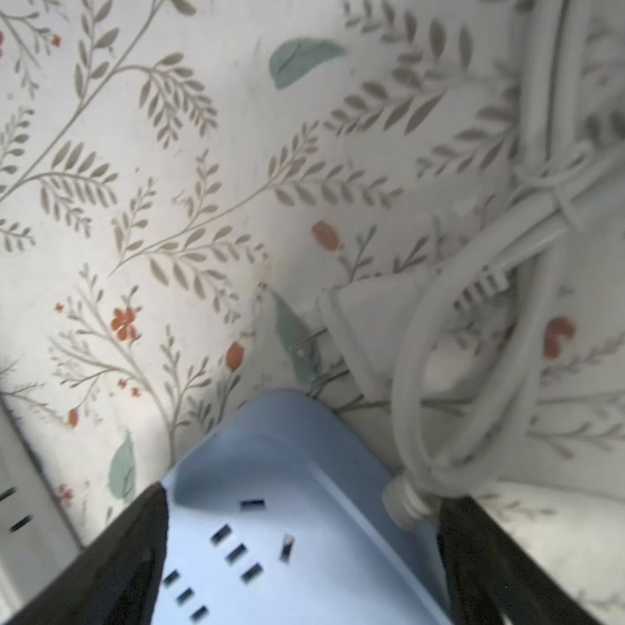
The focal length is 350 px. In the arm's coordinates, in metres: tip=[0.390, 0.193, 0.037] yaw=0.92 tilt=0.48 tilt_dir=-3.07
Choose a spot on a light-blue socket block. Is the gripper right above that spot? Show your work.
Light-blue socket block: at (283, 449)
Where the gripper would land: (300, 504)
Error right in the image ≈ -0.003 m
Error up in the image ≈ 0.015 m
Image right, in the arm's axes = (cos(yaw), sin(yaw)) = (cos(0.92), sin(0.92)) = (0.606, 0.796)
Image up, in the arm's axes = (-sin(yaw), cos(yaw)) = (-0.796, 0.606)
Move = error right × image right + error up × image up = -0.003 × (0.606, 0.796) + 0.015 × (-0.796, 0.606) = (-0.014, 0.007) m
New position = tip + move = (0.390, 0.193) + (-0.014, 0.007) = (0.376, 0.200) m
Distance to move = √((-0.014)² + 0.007²) = 0.016 m
Lined up (within 0.02 m)? 0.016 < 0.02, so yes
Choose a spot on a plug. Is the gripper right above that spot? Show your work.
Plug: at (355, 330)
Where the gripper would land: (300, 504)
Error right in the image ≈ 0.011 m
Error up in the image ≈ 0.041 m
Image right, in the arm's axes = (cos(yaw), sin(yaw)) = (cos(0.92), sin(0.92)) = (0.606, 0.796)
Image up, in the arm's axes = (-sin(yaw), cos(yaw)) = (-0.796, 0.606)
Move = error right × image right + error up × image up = 0.011 × (0.606, 0.796) + 0.041 × (-0.796, 0.606) = (-0.026, 0.034) m
New position = tip + move = (0.390, 0.193) + (-0.026, 0.034) = (0.364, 0.227) m
Distance to move = √((-0.026)² + 0.034²) = 0.043 m
Lined up (within 0.02 m)? 0.043 ≥ 0.02, so no
